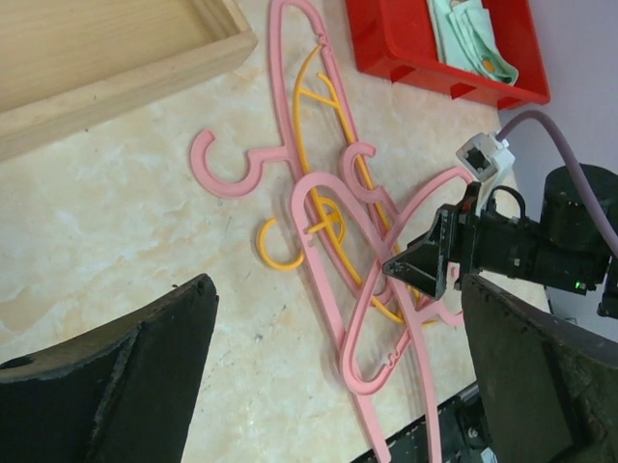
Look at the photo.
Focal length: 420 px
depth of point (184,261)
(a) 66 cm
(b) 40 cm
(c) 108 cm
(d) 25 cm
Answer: b
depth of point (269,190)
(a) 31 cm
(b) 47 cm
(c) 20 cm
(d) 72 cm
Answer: b
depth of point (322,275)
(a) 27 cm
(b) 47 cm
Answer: b
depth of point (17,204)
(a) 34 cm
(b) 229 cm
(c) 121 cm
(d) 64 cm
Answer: a
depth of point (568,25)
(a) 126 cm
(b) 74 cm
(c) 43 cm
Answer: b
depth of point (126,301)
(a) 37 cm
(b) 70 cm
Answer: a
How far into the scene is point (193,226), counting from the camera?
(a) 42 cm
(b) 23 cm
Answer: a
